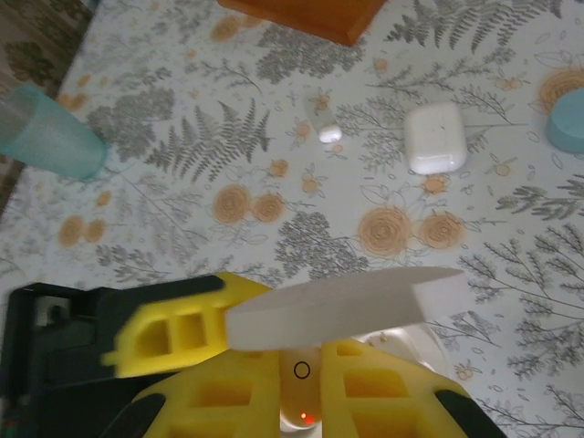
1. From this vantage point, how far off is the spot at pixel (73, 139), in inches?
15.2
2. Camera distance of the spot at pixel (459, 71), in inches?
11.9
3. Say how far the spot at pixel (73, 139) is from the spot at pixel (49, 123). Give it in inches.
1.2
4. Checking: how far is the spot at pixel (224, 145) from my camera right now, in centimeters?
37.3
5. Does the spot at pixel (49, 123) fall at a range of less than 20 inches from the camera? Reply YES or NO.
YES
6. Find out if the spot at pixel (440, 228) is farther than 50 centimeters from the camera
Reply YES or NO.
NO
